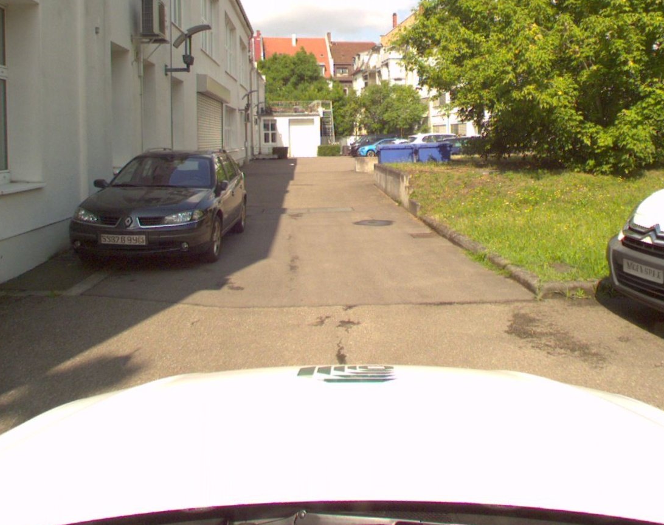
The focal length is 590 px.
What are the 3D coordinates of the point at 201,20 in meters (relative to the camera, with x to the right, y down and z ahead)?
(-4.45, -8.07, 18.96)

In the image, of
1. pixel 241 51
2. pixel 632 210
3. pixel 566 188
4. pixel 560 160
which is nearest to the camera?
pixel 632 210

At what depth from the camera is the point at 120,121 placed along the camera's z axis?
10044 millimetres

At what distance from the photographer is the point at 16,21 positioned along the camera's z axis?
21.0 ft

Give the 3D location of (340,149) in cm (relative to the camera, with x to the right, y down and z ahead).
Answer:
(77, -1035, 5367)

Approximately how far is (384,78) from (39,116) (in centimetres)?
7203

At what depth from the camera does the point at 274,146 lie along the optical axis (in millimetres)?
54859

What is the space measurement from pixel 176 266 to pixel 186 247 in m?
0.45

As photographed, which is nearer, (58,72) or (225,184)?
(58,72)

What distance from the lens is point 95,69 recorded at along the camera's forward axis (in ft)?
29.6

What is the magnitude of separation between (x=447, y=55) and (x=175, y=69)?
285 inches

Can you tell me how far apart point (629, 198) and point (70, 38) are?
7436mm

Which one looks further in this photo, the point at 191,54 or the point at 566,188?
the point at 191,54

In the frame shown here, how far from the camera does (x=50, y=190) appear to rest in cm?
763

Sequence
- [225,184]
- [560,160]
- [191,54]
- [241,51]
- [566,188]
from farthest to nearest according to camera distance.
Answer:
[241,51] → [191,54] → [560,160] → [566,188] → [225,184]

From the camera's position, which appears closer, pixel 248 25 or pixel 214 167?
pixel 214 167

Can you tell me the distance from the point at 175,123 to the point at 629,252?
12.4 meters

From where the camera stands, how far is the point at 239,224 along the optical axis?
436 inches

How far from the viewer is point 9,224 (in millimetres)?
6647

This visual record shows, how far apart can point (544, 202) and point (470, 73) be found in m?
4.41

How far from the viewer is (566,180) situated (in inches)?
489

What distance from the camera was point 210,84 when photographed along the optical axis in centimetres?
1935

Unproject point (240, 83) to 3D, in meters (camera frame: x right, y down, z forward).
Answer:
(-5.08, -9.75, 31.50)
